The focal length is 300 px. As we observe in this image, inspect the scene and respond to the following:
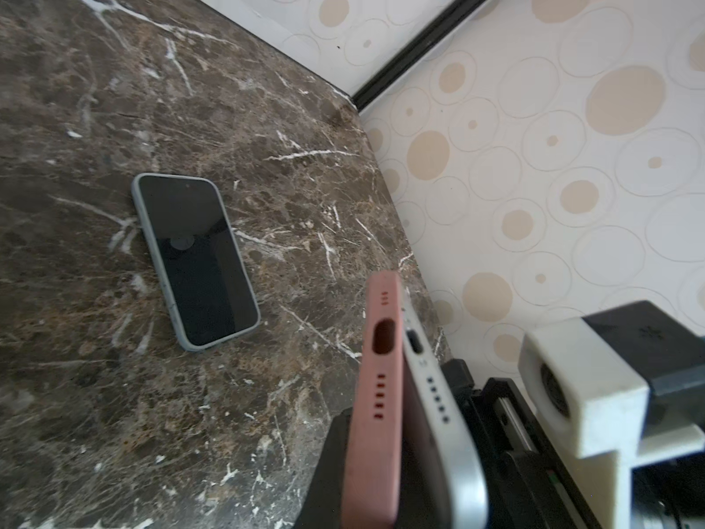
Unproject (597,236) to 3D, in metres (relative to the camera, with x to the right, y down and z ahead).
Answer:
(0.453, -0.049, 0.531)

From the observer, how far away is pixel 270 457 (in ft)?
0.869

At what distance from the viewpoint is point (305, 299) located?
364 millimetres

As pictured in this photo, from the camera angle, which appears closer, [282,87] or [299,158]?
[299,158]

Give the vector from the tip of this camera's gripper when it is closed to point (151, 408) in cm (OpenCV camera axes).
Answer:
(-14.5, 4.5, 11.9)

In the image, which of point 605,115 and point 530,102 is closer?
point 605,115

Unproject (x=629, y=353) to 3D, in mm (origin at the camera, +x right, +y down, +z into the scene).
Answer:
(84, 25, 87)

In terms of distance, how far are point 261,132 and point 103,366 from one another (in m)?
0.317

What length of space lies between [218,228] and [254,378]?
14.0 cm

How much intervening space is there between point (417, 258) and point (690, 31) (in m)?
0.570

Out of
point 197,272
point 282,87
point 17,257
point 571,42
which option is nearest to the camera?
point 17,257

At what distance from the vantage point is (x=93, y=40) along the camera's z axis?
0.916ft

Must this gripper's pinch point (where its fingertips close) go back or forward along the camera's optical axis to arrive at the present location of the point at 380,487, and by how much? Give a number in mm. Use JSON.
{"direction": "back", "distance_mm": 39}

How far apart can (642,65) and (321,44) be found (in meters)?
0.567

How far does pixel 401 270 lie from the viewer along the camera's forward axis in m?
0.585

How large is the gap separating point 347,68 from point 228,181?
1.586ft

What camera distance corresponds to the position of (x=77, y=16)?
0.276 m

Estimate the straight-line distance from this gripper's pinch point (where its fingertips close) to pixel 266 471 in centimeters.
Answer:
21.5

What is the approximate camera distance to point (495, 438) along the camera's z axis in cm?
8.3

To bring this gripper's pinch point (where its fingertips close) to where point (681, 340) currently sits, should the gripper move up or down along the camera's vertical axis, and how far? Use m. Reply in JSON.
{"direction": "up", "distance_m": 0.029}

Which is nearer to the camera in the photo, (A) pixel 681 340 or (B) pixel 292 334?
(A) pixel 681 340

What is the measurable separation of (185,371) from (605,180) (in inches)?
27.08

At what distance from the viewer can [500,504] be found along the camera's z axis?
82 millimetres

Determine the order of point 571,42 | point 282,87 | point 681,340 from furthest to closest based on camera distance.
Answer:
1. point 571,42
2. point 282,87
3. point 681,340

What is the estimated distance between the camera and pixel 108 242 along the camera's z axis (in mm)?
231

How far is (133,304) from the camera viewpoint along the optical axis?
0.229m

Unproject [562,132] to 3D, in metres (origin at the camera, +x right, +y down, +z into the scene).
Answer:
(0.398, -0.234, 0.546)
